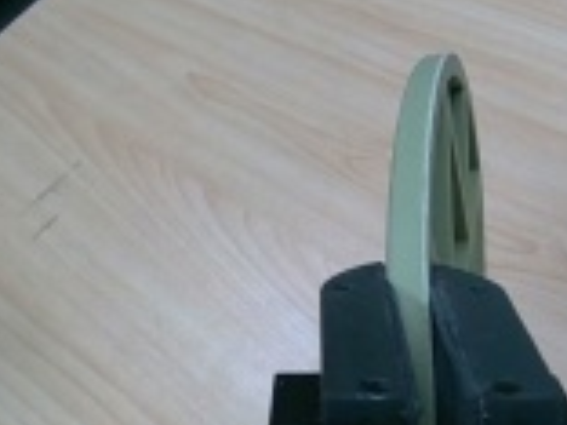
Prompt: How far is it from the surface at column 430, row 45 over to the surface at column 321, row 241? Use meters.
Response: approx 0.129 meters

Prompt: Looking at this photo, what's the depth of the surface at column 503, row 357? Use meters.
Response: The surface at column 503, row 357 sits about 0.083 meters away.

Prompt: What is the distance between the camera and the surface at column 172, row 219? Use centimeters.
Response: It's 39.9 centimeters away.

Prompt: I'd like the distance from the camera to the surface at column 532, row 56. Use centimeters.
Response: The camera is 39.1 centimeters from the surface at column 532, row 56.

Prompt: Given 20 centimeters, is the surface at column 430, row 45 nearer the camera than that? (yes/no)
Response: no

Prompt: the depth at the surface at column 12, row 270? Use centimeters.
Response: Depth: 41.2 centimeters.

